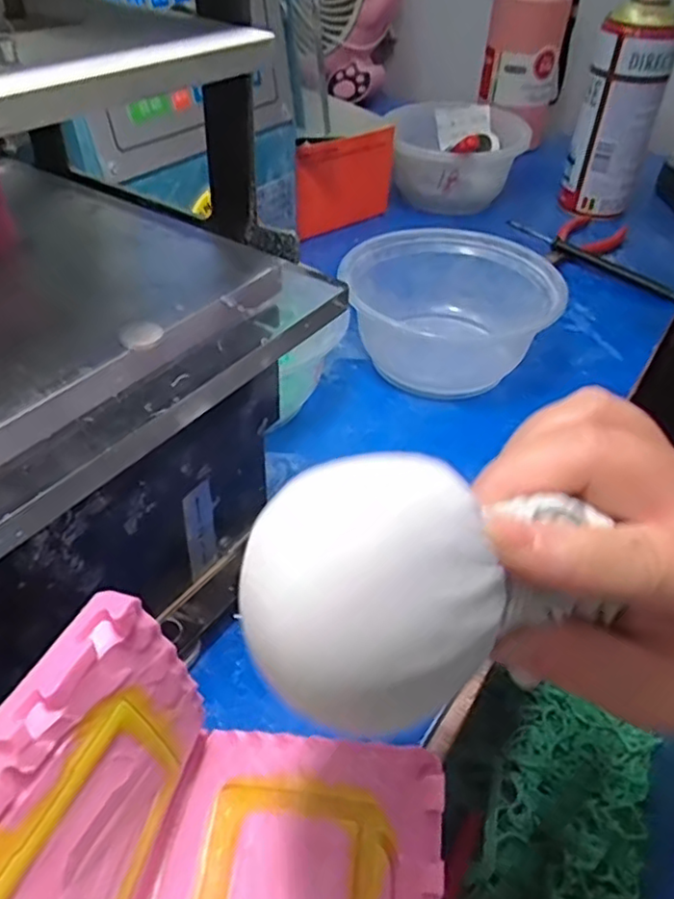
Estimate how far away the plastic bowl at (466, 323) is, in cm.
43.6
